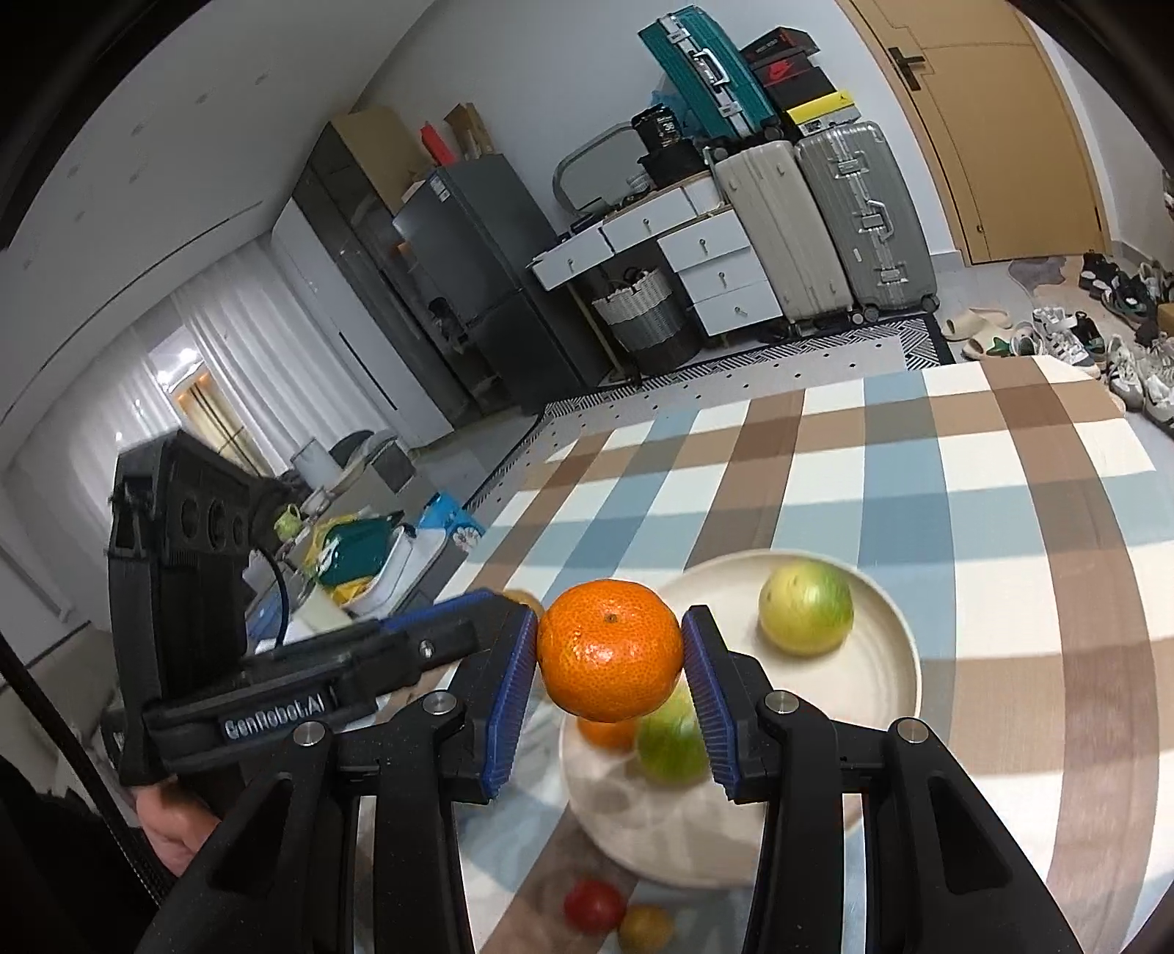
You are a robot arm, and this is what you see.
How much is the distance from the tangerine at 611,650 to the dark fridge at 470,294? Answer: Approx. 243.2 centimetres
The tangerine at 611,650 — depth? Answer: Approx. 10.6 centimetres
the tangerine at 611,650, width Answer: Approx. 4.0 centimetres
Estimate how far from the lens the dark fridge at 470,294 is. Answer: Approx. 211.3 centimetres
